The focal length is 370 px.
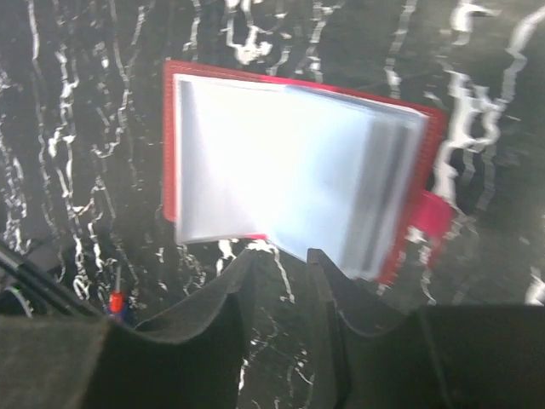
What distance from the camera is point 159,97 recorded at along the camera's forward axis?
10.74 inches

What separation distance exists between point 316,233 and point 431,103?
0.291 ft

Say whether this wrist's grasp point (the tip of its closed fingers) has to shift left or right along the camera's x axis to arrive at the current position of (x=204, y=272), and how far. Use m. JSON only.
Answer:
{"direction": "left", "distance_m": 0.054}

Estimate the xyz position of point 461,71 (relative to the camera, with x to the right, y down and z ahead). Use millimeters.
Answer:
(87, -61, 166)

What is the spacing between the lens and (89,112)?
0.323 metres

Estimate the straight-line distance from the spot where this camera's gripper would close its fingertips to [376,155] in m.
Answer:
0.076

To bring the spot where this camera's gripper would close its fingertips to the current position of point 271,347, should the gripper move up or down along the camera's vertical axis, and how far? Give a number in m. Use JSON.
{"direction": "down", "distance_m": 0.096}

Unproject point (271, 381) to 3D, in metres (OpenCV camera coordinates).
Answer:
(-0.001, 0.150, 0.310)

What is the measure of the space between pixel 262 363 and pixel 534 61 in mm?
276

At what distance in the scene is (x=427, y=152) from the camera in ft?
0.609

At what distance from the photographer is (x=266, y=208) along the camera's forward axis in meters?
0.225

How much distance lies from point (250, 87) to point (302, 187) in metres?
0.062

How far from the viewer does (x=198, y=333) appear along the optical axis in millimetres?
60

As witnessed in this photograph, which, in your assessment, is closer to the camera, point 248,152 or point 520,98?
point 520,98

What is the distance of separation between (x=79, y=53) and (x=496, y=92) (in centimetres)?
30.3

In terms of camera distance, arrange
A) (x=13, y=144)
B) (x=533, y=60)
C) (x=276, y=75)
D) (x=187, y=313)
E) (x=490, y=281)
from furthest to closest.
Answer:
1. (x=13, y=144)
2. (x=276, y=75)
3. (x=490, y=281)
4. (x=533, y=60)
5. (x=187, y=313)

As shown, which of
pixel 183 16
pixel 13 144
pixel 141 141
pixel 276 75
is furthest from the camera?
pixel 13 144

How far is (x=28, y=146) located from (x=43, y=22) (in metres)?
0.138

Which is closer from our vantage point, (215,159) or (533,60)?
(533,60)

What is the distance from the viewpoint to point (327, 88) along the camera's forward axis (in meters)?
0.203

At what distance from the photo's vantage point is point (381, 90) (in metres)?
0.188

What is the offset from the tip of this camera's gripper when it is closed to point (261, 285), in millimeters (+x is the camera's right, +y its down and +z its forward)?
(-6, 42, 130)

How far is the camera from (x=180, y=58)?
0.251 m

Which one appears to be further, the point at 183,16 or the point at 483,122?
the point at 183,16

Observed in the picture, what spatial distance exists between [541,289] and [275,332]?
0.182 metres

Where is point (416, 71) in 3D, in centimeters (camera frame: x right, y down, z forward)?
(7.0, -6.5, 17.6)

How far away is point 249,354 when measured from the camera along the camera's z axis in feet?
1.025
